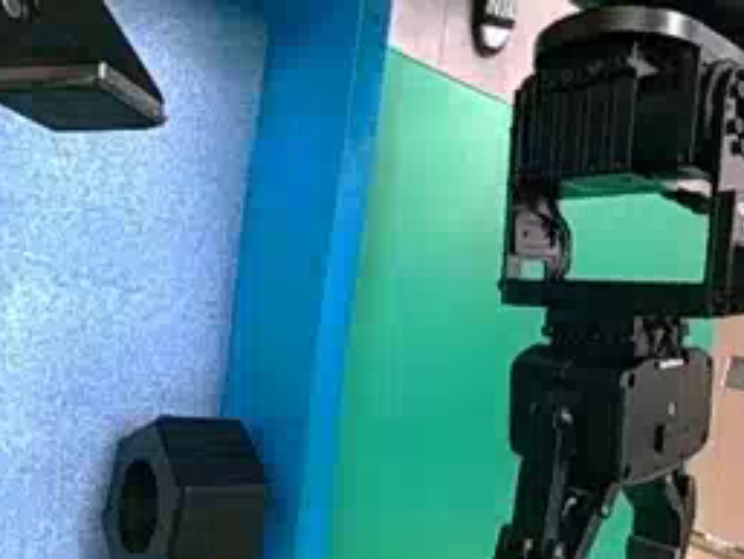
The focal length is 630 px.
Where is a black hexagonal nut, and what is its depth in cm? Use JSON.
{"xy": [189, 496], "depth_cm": 30.1}
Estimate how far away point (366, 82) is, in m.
0.329
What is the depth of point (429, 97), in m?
0.478
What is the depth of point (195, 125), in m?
0.355
